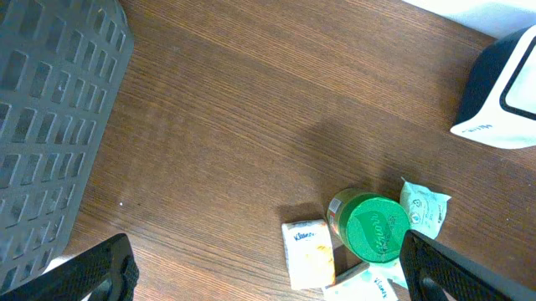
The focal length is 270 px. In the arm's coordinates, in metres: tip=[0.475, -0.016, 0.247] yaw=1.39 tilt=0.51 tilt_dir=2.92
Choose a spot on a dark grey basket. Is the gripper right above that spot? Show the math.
Dark grey basket: at (68, 44)
Spot straight below the gripper: (262, 188)
Gap right in the image ≈ -0.166 m
Gap up in the image ≈ 0.129 m
Image right, in the arm's axes = (cos(yaw), sin(yaw)) = (cos(1.39), sin(1.39)) = (0.180, 0.984)
Image up, in the arm's axes = (-sin(yaw), cos(yaw)) = (-0.984, 0.180)
Move = gap right × image right + gap up × image up = -0.166 × (0.180, 0.984) + 0.129 × (-0.984, 0.180) = (-0.157, -0.140) m
Target = tip + move = (0.475, -0.016) + (-0.157, -0.140) = (0.318, -0.156) m
Distance to move = √((-0.157)² + (-0.140)²) = 0.210 m
Lined up (within 0.02 m)? 0.210 ≥ 0.02, so no
